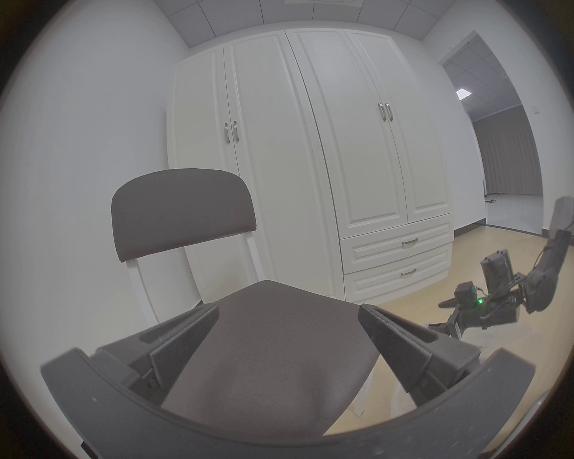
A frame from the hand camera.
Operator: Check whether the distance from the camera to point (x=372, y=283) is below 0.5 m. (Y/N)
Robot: N.
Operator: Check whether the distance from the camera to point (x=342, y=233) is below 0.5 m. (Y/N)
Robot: N.
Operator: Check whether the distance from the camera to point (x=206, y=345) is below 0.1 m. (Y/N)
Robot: N.
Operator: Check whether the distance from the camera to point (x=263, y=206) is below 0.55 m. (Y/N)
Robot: N.
